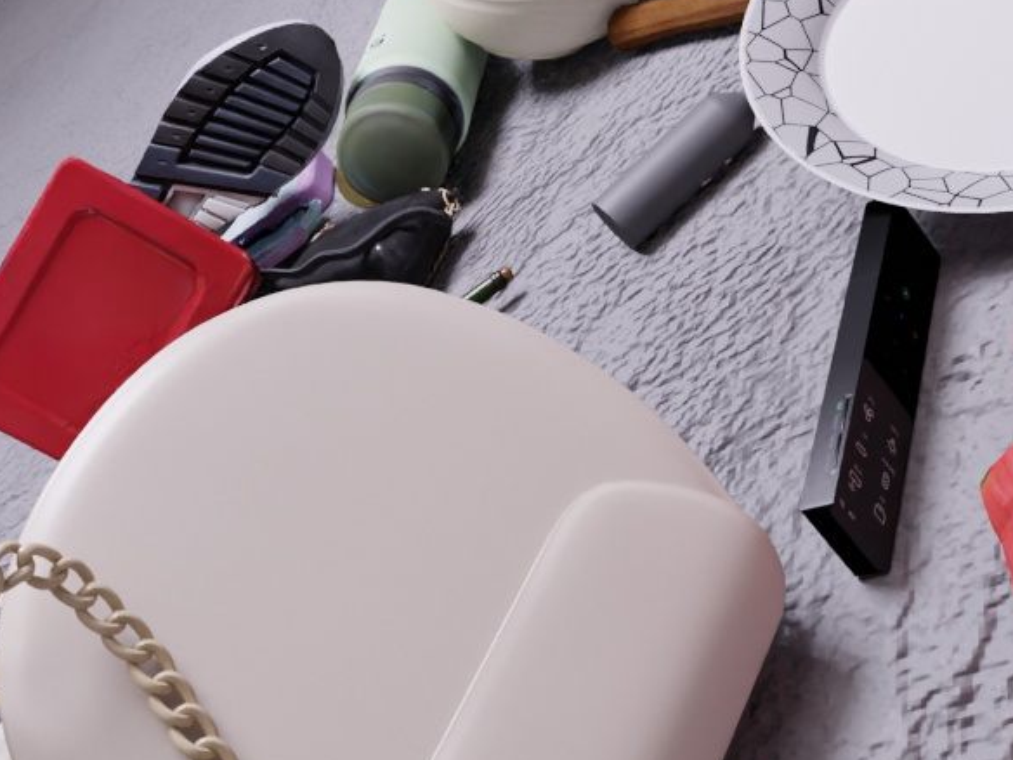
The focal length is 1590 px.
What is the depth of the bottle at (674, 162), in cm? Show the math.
Endpoints: (611, 230), (746, 100)
True size ≈ 8.7 cm
Apparent size = sqrt((746 - 611)^2 + (230 - 100)^2) = 187 px
Distance from the camera = focal length * true size / apparent size = 1590 * 8.7 / 187 = 74.0 cm
